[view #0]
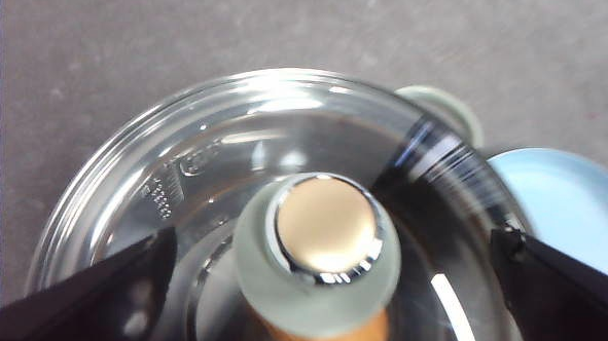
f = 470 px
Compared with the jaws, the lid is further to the left in the image.
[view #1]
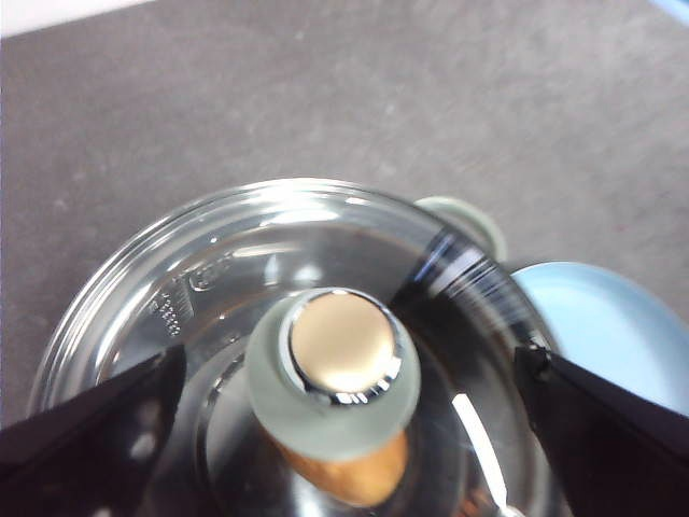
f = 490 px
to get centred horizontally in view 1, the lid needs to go right.
